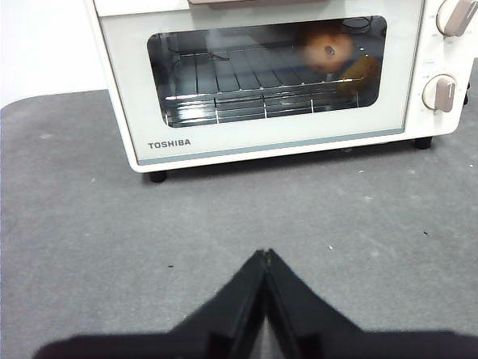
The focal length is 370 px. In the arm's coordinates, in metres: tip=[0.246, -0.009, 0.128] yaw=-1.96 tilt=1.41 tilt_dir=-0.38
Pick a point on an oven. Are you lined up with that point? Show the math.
Oven: pixel (397, 65)
Where the gripper would land if it went straight down: below the image
Offset right in the image ≈ 0.131 m
Offset up in the image ≈ 0.283 m
Image right, in the arm's axes = (cos(yaw), sin(yaw)) = (cos(-1.96), sin(-1.96)) = (-0.379, -0.925)
Image up, in the arm's axes = (-sin(yaw), cos(yaw)) = (0.925, -0.379)
Move = offset right * image right + offset up * image up = 0.131 * (-0.379, -0.925) + 0.283 * (0.925, -0.379) = (0.212, -0.228) m
Target = tip + move = (0.246, -0.009) + (0.212, -0.228) = (0.458, -0.237) m
Length of the move = sqrt(0.212^2 + (-0.228)^2) = 0.311 m
Lined up (within 0.02 m)? 0.311 >= 0.02, so no
